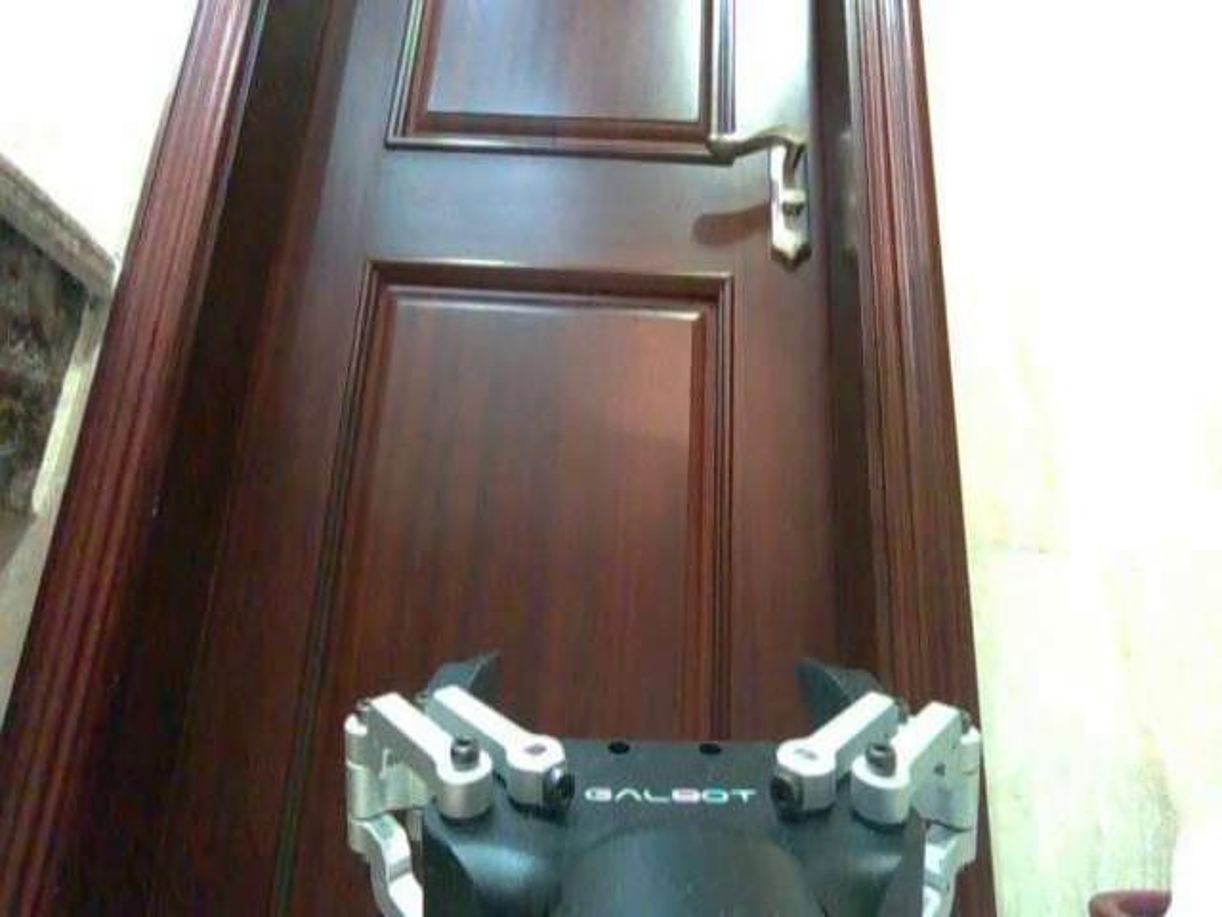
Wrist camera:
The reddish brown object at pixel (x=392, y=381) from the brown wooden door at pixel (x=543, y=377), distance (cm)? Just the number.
17.9
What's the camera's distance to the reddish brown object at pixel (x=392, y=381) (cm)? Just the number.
73.1
